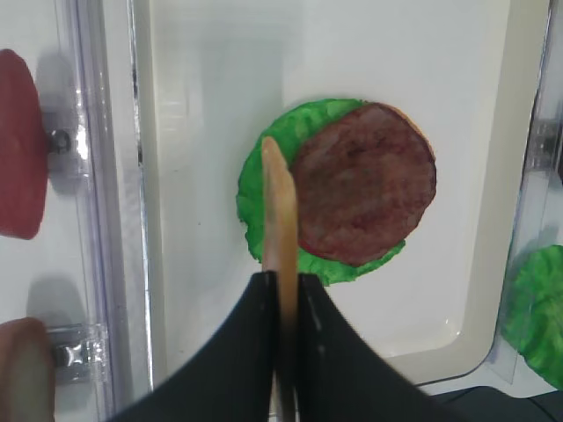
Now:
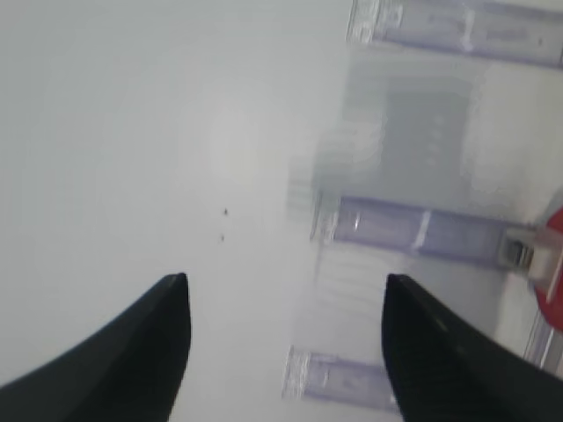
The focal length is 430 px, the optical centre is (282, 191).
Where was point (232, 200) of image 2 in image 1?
out of view
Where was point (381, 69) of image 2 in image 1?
out of view
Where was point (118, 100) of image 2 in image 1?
out of view
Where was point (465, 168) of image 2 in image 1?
out of view
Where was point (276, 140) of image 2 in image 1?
out of view
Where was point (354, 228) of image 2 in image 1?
out of view
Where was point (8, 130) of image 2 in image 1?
out of view
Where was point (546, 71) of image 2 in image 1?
out of view
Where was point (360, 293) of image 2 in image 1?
out of view
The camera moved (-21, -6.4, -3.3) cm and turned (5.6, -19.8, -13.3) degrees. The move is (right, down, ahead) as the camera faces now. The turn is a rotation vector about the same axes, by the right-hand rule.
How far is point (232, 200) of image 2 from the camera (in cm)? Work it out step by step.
In image 1: out of view, so can't triangulate
Depth by eye ≈ 30.7 cm
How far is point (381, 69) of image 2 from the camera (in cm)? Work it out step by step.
In image 1: out of view, so can't triangulate
Depth by eye ≈ 28.4 cm
